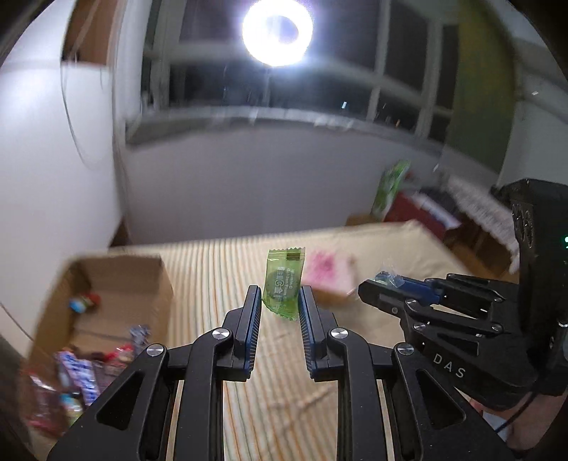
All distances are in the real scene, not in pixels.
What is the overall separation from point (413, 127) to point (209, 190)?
2.051 meters

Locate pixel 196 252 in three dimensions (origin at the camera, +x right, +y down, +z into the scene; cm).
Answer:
(-13.8, 2.8, 34.7)

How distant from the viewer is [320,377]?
6.5 cm

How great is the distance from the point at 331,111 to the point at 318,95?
168 millimetres

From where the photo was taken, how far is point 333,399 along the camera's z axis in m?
0.178

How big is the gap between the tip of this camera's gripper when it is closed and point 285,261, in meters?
0.020

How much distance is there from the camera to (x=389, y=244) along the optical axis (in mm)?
423

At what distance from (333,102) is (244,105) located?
70.2cm

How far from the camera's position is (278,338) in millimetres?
240

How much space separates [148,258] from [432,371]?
29.5cm

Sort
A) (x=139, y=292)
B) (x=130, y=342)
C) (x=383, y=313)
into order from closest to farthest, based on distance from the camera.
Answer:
(x=130, y=342)
(x=139, y=292)
(x=383, y=313)

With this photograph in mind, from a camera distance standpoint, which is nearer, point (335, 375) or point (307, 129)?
point (335, 375)

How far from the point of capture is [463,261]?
0.812 m

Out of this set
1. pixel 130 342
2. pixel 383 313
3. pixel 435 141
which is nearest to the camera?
pixel 130 342

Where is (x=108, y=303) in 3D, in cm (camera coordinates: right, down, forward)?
(-24.2, 9.6, 22.7)

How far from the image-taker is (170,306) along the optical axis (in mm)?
247

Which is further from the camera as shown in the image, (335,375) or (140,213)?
(140,213)

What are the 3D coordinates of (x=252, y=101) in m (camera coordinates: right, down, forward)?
(-0.176, -0.863, 1.206)

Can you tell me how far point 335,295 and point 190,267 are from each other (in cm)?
21.8

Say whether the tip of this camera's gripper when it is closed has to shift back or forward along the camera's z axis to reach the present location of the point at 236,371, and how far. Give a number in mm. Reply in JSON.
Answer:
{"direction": "back", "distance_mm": 66}

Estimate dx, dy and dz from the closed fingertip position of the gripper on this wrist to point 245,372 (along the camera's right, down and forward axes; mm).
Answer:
(-12, 13, -65)

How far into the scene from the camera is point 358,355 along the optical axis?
64 millimetres

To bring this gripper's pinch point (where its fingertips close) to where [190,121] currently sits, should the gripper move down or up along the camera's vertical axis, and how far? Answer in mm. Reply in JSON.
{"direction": "up", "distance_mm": 398}

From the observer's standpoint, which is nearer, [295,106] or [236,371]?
[236,371]

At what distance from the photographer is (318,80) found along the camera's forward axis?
1258mm

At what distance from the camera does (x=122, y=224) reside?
2.137 ft

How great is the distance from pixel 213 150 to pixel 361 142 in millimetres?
583
